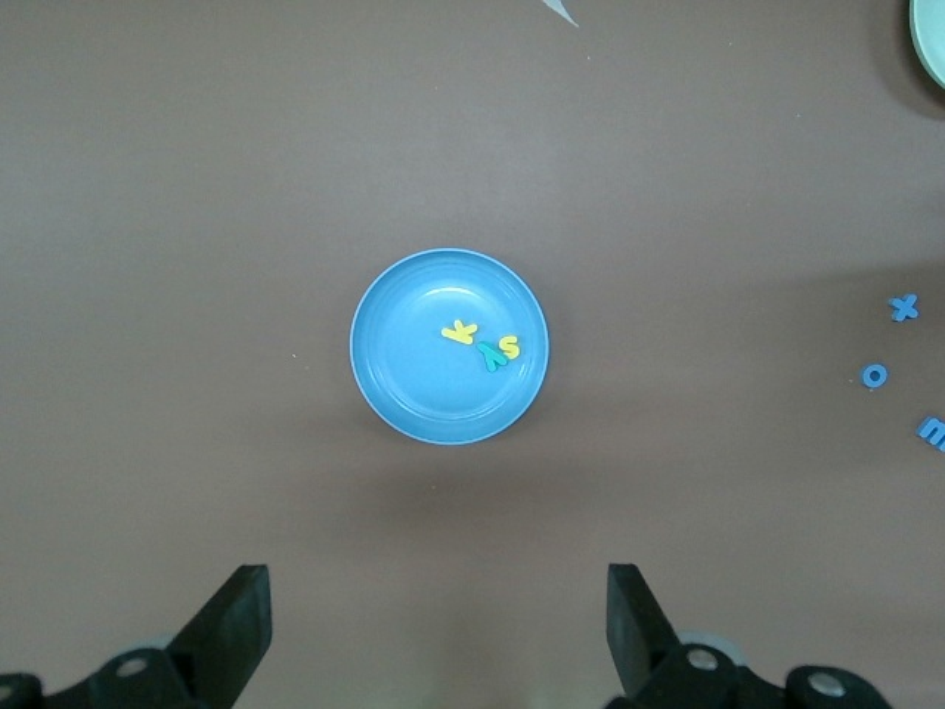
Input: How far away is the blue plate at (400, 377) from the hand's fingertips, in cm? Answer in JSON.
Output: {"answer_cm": 43.3}
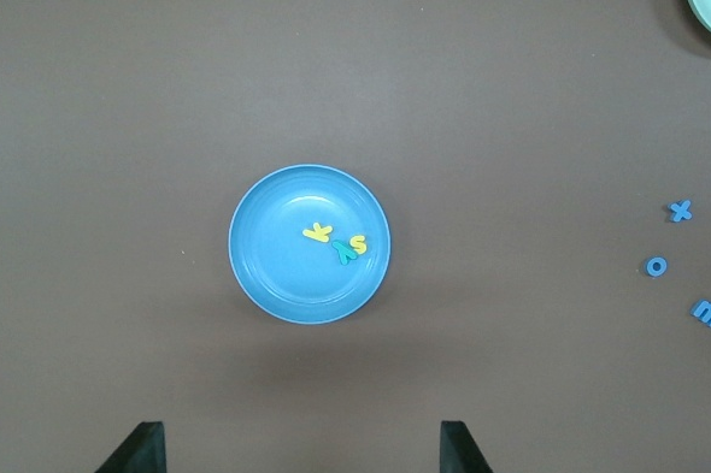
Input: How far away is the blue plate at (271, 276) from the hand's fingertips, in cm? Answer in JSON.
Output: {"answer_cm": 43.4}
